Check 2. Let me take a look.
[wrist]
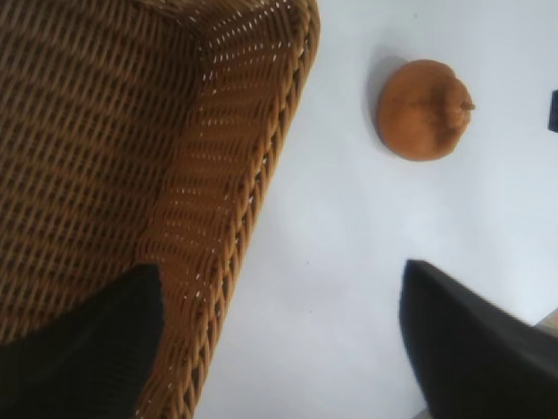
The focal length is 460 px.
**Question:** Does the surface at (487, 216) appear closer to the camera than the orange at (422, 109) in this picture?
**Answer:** no

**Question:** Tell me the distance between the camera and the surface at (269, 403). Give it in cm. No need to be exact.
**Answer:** approx. 39 centimeters

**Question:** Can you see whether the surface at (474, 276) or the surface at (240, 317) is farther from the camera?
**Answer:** the surface at (474, 276)

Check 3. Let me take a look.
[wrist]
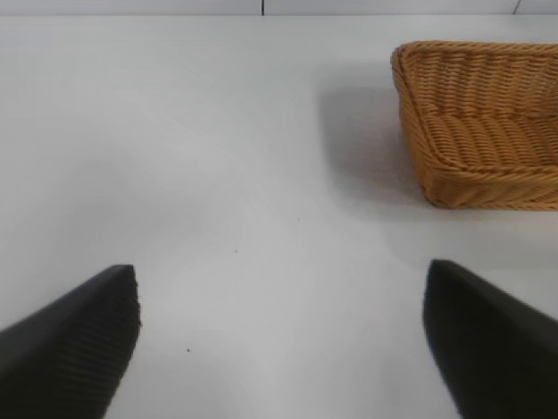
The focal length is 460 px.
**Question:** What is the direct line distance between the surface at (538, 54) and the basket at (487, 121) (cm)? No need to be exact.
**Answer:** approx. 9 centimeters

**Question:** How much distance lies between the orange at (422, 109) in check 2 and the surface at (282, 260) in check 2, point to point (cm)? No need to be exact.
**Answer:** approx. 17 centimeters

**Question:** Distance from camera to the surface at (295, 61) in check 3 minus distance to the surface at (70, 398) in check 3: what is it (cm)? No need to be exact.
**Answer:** approx. 51 centimeters

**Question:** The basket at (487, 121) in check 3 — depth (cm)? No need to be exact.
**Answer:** approx. 53 centimeters

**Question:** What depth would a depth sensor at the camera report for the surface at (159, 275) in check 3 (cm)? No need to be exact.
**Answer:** approx. 40 centimeters

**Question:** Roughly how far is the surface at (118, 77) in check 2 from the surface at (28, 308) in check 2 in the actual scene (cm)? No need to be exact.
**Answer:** approx. 15 centimeters

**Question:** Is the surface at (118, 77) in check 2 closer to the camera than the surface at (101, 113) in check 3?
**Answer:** yes

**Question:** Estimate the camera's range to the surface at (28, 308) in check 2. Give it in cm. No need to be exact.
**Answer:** approx. 28 centimeters

